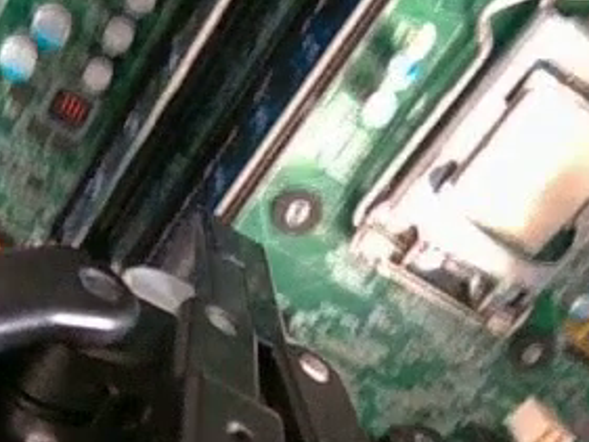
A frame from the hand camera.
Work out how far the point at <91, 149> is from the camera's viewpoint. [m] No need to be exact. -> The camera is separated from the point at <91, 149> by 0.18 m.
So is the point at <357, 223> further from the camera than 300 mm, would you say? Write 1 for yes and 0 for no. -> 0
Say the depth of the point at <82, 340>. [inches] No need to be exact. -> Relative to the camera, the point at <82, 340> sits at a depth of 4 in.
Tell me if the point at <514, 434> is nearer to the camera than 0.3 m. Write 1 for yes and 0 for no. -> 1
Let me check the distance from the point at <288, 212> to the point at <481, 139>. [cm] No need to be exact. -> The point at <288, 212> and the point at <481, 139> sit about 5 cm from each other.
